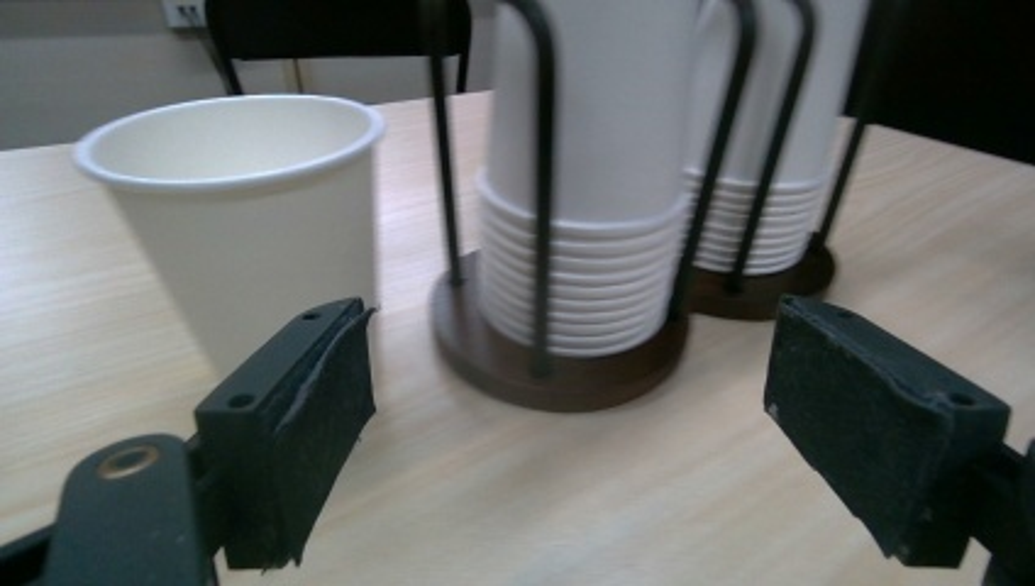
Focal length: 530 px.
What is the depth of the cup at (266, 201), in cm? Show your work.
Real span ≈ 6.5 cm
Opposite edges: (150, 257), (373, 151)
Span in pixels = √((373 - 150)² + (257 - 151)²) = 247 px
Distance = focal length × real span / span in pixels = 530 × 6.5 / 247 = 13.9 cm
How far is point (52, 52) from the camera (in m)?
1.087
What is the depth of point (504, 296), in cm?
19.3
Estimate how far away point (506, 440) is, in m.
0.175
